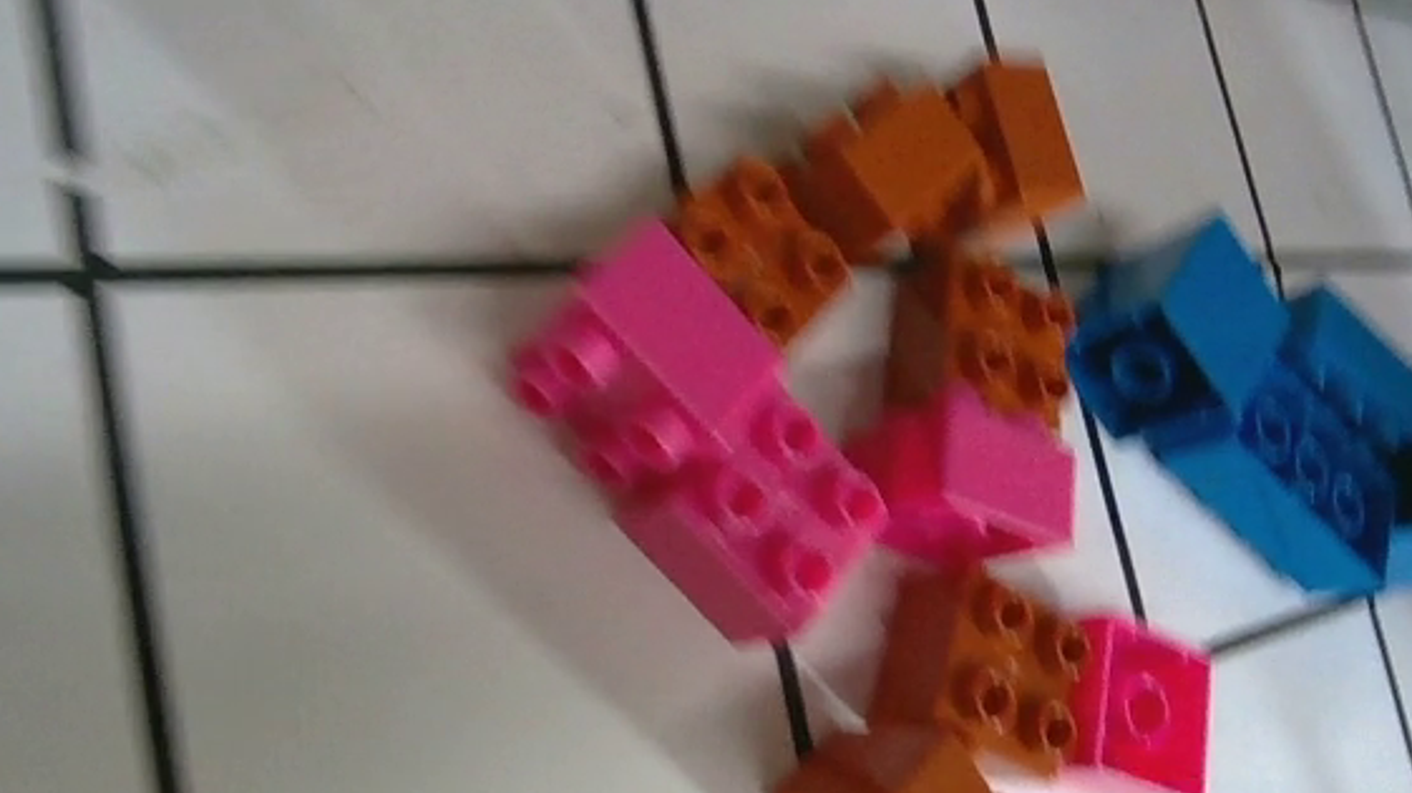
If the pink lego at [977, 484] should be pushed away from the pink brick at [753, 534], do the fingers go on its left or right side in the camera image?
Options: left | right
Answer: left
To touch the pink lego at [977, 484] and then the pink brick at [753, 534], should the gripper travel to the right or left?
Options: left | right
Answer: left
